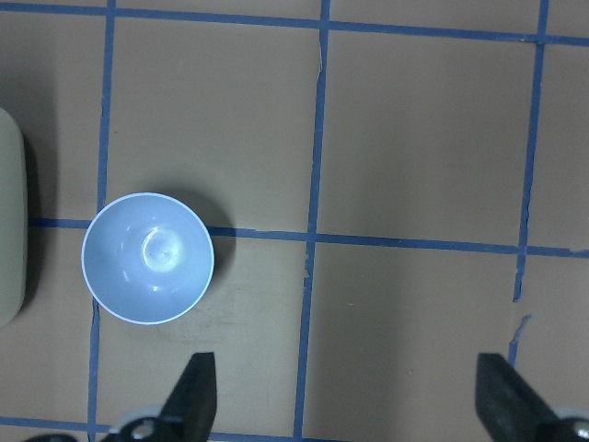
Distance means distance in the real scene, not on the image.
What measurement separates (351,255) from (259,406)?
0.685 ft

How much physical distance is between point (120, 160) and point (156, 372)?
252mm

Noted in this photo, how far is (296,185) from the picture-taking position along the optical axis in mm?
490

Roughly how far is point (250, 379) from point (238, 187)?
0.742 feet

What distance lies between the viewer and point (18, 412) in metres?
0.508

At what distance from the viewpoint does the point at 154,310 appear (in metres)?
0.462

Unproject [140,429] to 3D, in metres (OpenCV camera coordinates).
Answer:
(-0.037, 0.049, 0.101)

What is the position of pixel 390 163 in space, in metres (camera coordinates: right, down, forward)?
(0.107, -0.068, 0.487)

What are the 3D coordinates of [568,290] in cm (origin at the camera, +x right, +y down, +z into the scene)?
(31.1, 7.8, 48.8)

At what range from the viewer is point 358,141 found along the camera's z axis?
48.6 centimetres

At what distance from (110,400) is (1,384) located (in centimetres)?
13.3

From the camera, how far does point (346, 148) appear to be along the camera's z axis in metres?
0.487

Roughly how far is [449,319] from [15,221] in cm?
49.7

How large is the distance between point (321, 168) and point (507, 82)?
9.06 inches

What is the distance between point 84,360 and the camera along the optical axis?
1.657 ft

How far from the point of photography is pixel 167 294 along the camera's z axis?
48.4 cm

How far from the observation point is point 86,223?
0.498 metres

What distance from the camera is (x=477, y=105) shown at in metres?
0.482
